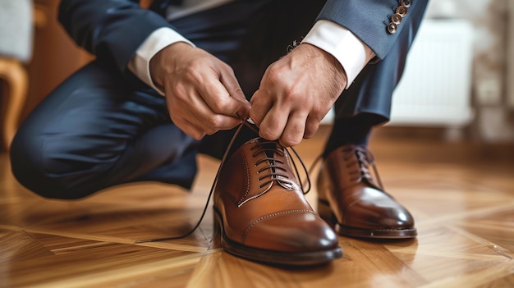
**Which of the white radiator at pixel (436,78) and the shoe sole at pixel (273,254) is at the greater distance from the camera?
1. the shoe sole
2. the white radiator**
2

**Length of the straight line joining the shoe sole at pixel (273,254) and the shoe toe cap at pixel (291,232)?
1. 0.032 m
2. 0.053 m
3. 0.086 m
4. 0.019 m**
1

**What is the true 3D distance from the brown leather oxford shoe at pixel (269,210) to the white radiator at pixel (436,78)?
1. 1.876 m
2. 0.853 m
3. 1.265 m**
1

**Find which of the brown leather oxford shoe at pixel (269,210) and the point at (222,23) lies farther from the camera.
1. the brown leather oxford shoe at pixel (269,210)
2. the point at (222,23)**
2

**Identify whichever of the shoelace at pixel (269,176) and the point at (285,13) lies farther from the camera.
1. the point at (285,13)
2. the shoelace at pixel (269,176)**
1

**Compute the norm of the vector from the white dress shirt cuff at pixel (341,47) to the shoelace at pixel (269,176).
1. 0.290 m
2. 0.176 m
3. 0.107 m**
2

**Can you tell how far the white dress shirt cuff at pixel (341,47) is from the camera?
1. 0.561 m
2. 0.801 m
3. 0.394 m**
2

**The shoe toe cap at pixel (291,232) is less than 0.3 m from camera, true?
1. Yes
2. No**
2

